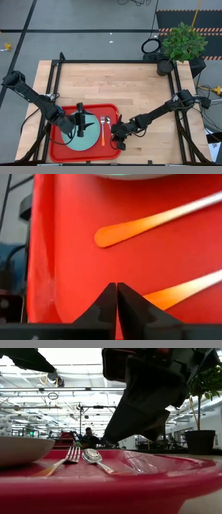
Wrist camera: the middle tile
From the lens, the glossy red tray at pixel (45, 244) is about 0.184 metres away.
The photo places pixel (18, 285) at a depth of 0.186 metres.
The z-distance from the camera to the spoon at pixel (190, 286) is 0.119 metres.
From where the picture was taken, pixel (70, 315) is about 0.155 metres away.
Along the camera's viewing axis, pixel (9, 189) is 1.886 metres out.
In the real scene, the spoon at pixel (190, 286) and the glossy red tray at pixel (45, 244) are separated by 0.149 metres, point to point.
